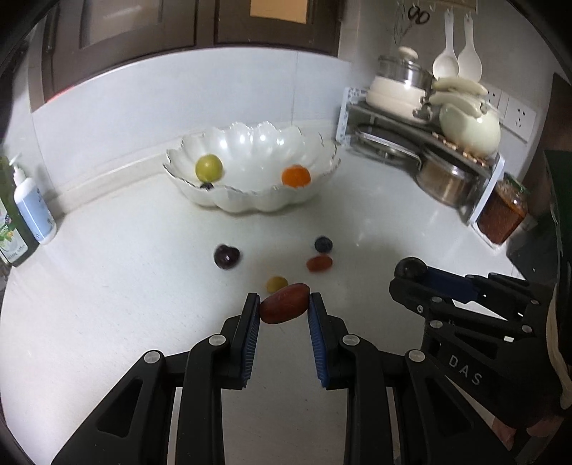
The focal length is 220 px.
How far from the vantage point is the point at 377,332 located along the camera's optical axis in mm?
197

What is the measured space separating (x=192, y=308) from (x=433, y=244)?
1.165ft

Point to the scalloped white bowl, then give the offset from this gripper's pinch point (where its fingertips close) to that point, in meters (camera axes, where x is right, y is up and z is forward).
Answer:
[252,200], offset (-0.037, 0.084, 0.126)

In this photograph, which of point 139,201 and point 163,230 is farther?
point 139,201

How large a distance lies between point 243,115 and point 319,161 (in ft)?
0.706

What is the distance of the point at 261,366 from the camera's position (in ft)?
0.560

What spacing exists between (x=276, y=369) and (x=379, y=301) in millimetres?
133

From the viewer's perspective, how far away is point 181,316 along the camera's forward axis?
0.196 meters

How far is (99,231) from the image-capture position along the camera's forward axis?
26.8 cm

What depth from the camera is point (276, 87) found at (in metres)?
0.411

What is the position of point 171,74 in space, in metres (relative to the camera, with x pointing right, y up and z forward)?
(-0.210, 0.314, 0.282)

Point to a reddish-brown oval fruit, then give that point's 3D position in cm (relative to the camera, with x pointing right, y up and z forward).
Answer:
(285, 303), at (0.1, -3.3, 11.5)

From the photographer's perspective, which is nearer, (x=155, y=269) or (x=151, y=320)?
(x=151, y=320)

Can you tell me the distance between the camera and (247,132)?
1.387 feet

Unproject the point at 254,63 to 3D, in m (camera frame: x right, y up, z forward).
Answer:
(-0.062, 0.374, 0.346)

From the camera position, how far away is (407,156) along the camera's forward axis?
43.0 cm

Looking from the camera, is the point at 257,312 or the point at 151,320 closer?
the point at 257,312

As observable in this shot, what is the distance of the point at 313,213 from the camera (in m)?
0.325

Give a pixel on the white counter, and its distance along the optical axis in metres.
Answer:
(125,304), 0.194 metres

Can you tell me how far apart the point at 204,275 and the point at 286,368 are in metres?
0.133

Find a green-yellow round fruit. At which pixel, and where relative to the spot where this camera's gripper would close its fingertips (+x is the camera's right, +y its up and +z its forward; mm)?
(208, 166), offset (-124, 159, 202)
